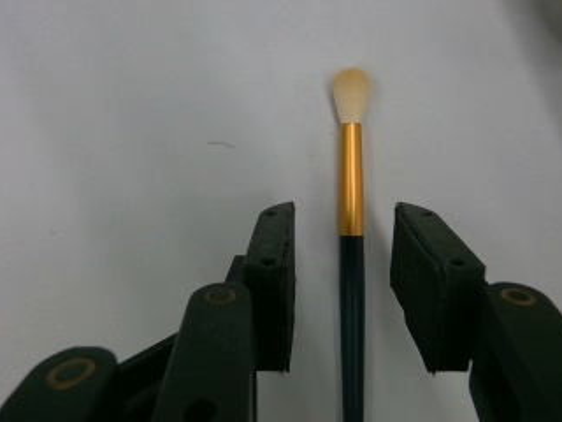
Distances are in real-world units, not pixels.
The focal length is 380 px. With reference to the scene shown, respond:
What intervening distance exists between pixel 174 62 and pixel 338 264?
0.274 feet

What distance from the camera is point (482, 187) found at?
0.401 ft

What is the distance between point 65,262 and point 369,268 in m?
0.097

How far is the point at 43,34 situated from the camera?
0.126 m

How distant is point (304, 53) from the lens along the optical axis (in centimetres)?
12.4

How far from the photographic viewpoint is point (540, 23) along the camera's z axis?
4.76 inches

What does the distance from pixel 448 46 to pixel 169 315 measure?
0.127 m

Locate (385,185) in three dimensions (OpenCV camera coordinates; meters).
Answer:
(0.035, -0.008, 0.123)

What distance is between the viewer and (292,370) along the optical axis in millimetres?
125

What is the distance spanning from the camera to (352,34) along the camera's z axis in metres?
0.123

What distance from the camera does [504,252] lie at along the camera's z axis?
122 millimetres

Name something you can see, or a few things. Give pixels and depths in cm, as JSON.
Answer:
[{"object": "brush", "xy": [350, 238], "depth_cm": 10.6}]

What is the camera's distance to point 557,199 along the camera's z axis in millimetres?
121

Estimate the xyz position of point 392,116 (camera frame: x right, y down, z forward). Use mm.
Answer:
(37, -31, 123)

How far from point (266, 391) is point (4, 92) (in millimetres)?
126
